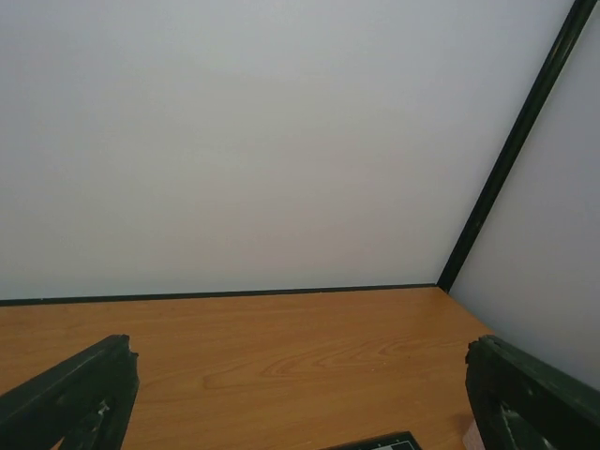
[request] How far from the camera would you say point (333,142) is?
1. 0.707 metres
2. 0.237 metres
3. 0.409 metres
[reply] 1.
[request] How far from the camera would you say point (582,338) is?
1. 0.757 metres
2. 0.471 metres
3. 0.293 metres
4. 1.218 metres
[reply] 1.
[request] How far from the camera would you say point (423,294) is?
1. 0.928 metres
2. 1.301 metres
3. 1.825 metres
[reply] 1.
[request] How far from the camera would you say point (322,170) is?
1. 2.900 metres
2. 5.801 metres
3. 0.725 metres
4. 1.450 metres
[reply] 3.
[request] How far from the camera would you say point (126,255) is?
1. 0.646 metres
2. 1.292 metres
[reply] 1.
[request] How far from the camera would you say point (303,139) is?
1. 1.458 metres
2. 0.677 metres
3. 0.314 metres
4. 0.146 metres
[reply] 2.
